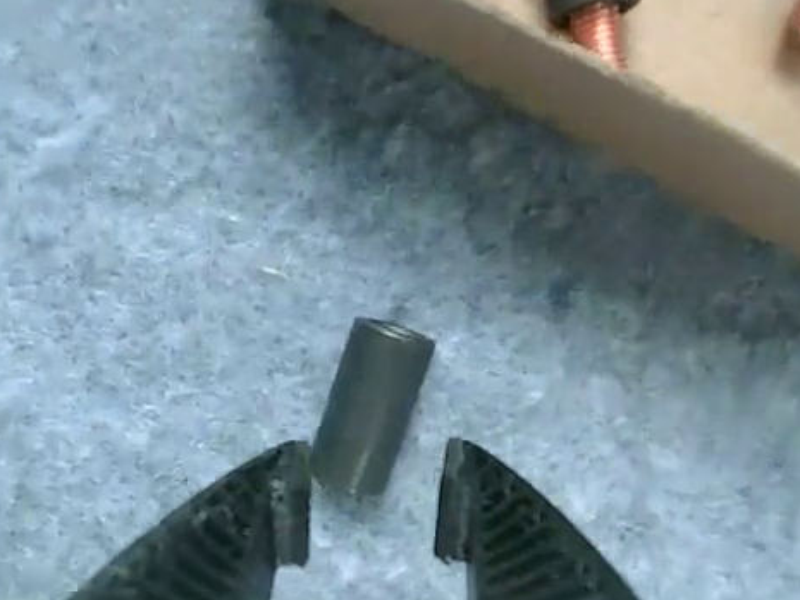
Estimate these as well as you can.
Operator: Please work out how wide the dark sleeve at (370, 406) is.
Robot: 18 mm.
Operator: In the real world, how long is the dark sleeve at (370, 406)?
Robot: 37 mm.
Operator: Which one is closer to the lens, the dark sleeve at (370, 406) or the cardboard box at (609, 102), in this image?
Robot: The cardboard box.
